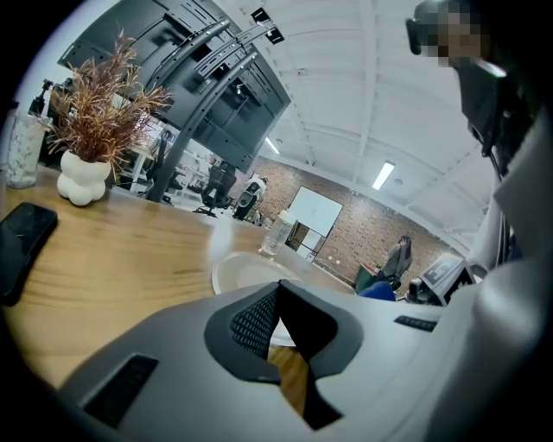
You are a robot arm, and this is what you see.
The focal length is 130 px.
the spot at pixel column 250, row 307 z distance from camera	0.069m
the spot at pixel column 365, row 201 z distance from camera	3.163m
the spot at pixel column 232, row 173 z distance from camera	2.115m
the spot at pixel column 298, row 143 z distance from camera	3.203m
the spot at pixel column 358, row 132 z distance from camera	1.910m
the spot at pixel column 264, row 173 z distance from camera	4.418m
